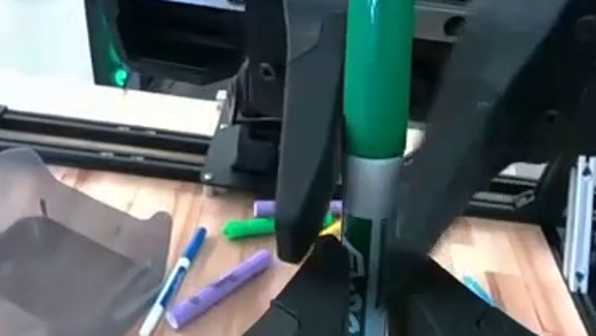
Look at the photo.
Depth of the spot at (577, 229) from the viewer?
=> 57.8 centimeters
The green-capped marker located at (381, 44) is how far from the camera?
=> 8.7 centimeters
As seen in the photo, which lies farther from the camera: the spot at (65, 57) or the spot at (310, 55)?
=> the spot at (65, 57)
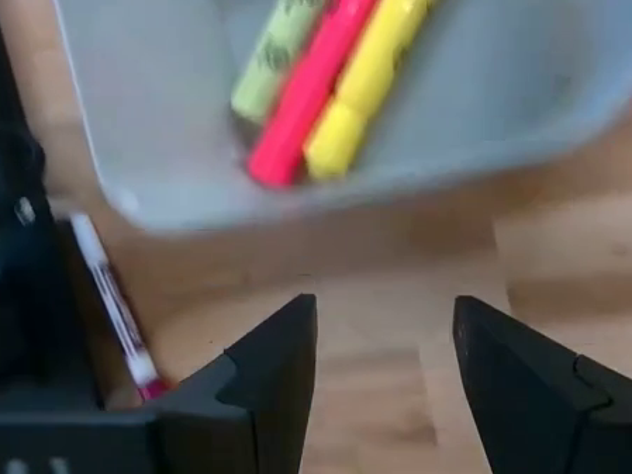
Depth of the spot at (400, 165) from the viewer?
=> 17.7 centimeters
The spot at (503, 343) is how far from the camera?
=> 7.8 centimeters
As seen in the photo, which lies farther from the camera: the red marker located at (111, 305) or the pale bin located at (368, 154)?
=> the red marker
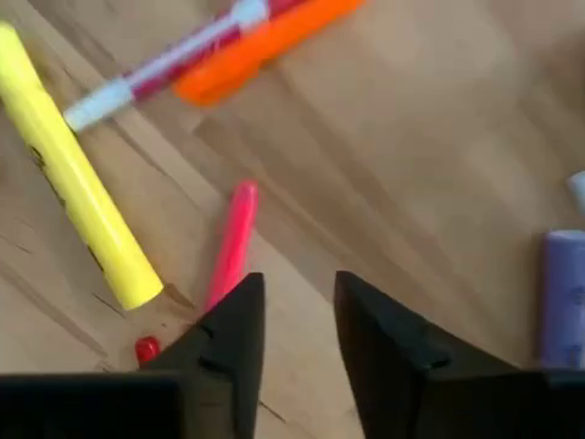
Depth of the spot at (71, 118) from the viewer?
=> 14.8 centimeters
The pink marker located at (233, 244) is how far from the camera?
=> 16.7 centimeters
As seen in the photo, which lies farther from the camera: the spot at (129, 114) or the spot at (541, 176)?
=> the spot at (541, 176)
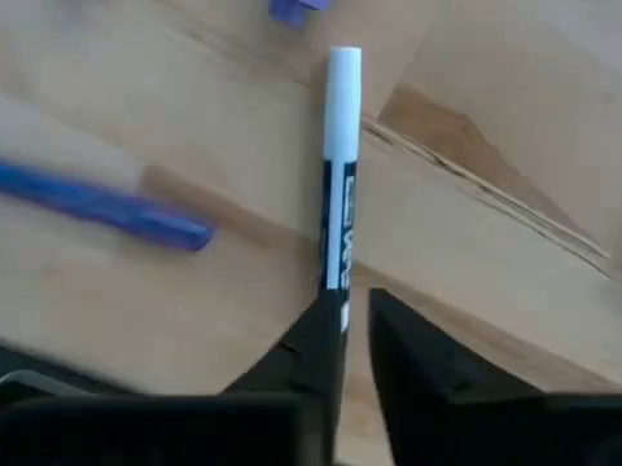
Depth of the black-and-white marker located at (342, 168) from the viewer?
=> 12.2 centimeters
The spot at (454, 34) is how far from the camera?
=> 11.3 centimeters
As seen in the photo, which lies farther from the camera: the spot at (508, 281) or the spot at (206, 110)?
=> the spot at (508, 281)
